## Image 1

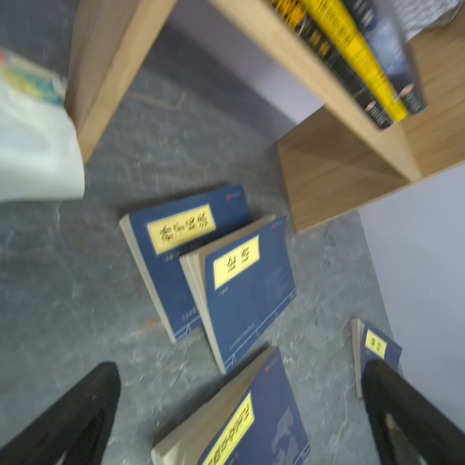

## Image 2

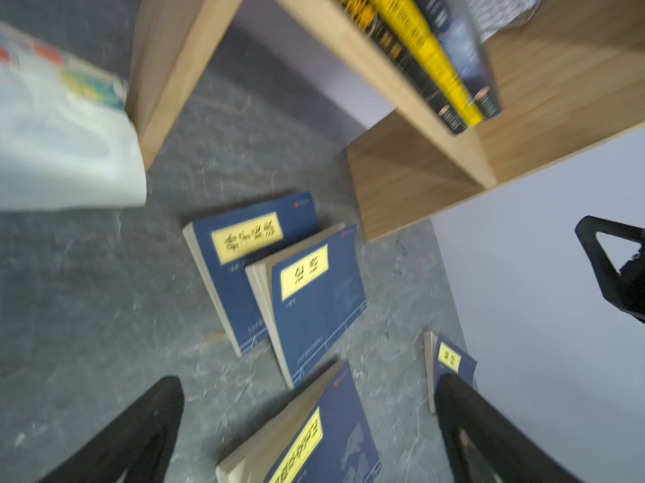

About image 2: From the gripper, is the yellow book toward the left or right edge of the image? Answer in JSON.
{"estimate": "right"}
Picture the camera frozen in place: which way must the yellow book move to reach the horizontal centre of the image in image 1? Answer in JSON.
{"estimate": "left"}
